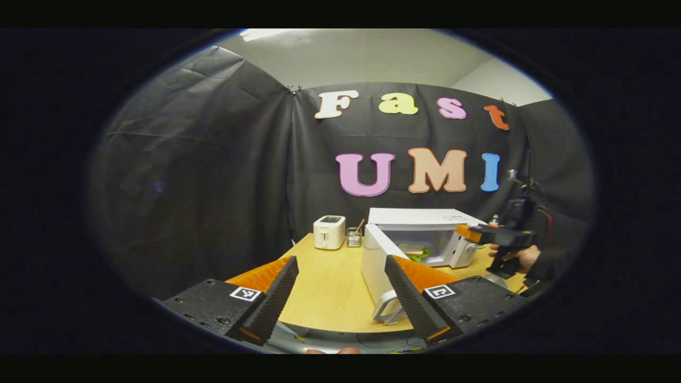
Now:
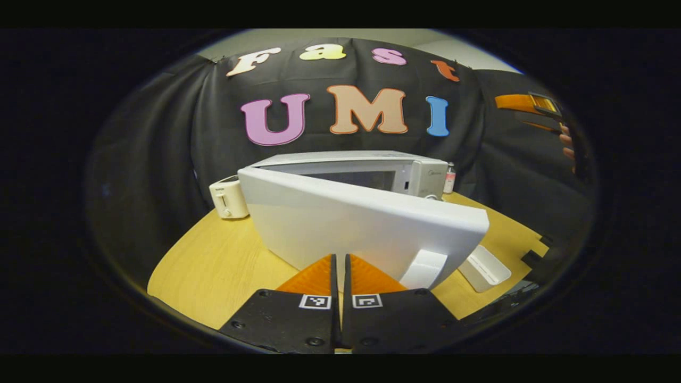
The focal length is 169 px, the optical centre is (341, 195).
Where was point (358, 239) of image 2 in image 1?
hidden
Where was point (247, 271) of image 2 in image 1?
[352, 289]
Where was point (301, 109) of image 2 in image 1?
[388, 168]
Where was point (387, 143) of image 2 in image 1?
[449, 200]
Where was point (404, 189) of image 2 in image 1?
[457, 240]
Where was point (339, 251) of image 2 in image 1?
hidden
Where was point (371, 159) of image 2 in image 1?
[445, 225]
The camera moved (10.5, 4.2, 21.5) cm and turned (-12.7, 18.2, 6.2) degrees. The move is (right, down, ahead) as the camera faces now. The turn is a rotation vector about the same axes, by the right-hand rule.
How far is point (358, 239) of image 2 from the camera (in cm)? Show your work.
Match in image 1: hidden, so can't triangulate
Estimated depth ≈ 14.8 cm
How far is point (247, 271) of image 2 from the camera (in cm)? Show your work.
Match in image 1: (352, 289)
Lens distortion: too large to triangulate
Estimated depth ≈ 27.9 cm
